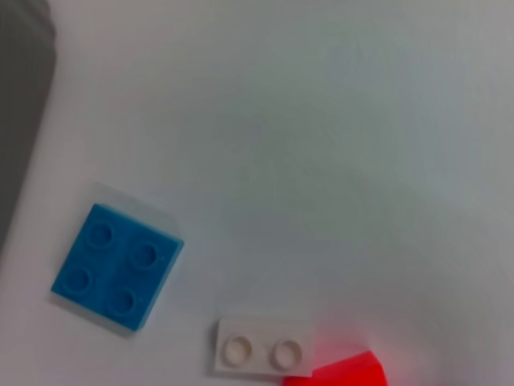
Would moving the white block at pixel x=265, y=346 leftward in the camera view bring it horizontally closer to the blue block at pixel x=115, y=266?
Yes.

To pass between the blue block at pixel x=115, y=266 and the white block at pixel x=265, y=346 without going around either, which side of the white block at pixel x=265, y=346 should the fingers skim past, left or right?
Left.

